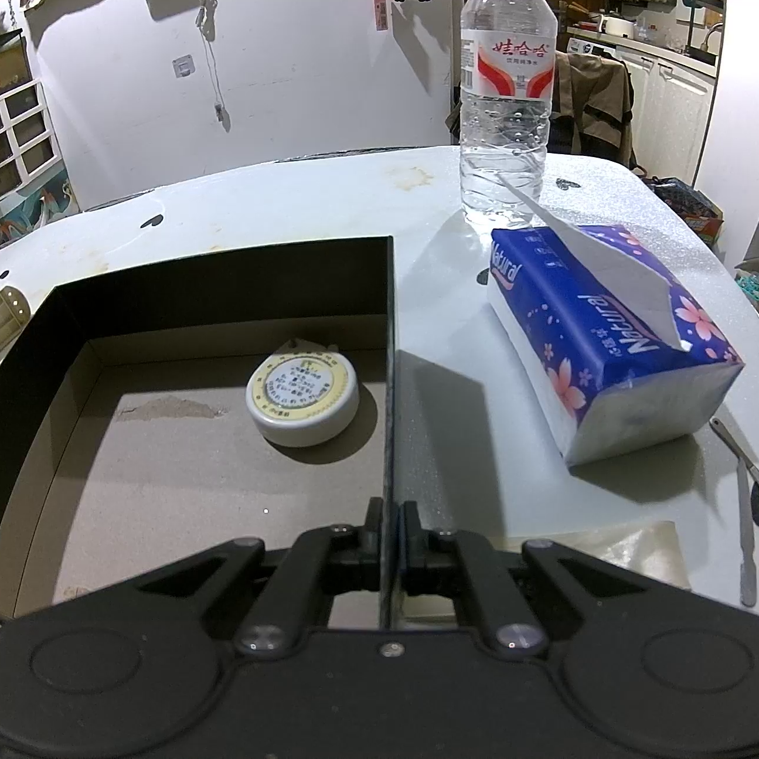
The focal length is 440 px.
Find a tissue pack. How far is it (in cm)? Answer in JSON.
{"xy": [613, 343], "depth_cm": 14.6}
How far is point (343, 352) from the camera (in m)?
0.225
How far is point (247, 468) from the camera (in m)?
0.186
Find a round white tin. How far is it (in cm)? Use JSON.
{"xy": [301, 396], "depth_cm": 18.7}
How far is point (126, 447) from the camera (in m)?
0.196
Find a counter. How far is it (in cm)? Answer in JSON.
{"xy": [444, 407], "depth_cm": 20.4}
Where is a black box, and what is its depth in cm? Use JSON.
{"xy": [163, 285], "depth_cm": 19.2}
